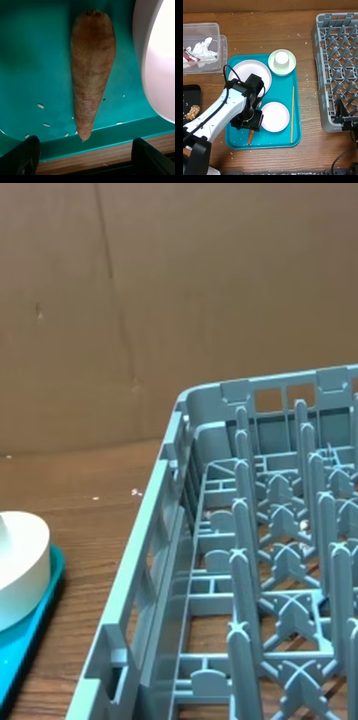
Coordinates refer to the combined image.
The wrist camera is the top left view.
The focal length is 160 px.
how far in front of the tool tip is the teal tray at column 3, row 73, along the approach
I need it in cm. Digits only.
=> 3.8
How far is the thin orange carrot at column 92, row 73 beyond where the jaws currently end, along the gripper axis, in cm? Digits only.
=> 1.3
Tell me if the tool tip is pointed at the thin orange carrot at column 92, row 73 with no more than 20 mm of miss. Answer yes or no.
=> No.
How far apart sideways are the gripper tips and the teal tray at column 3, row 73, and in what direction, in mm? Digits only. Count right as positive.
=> -60
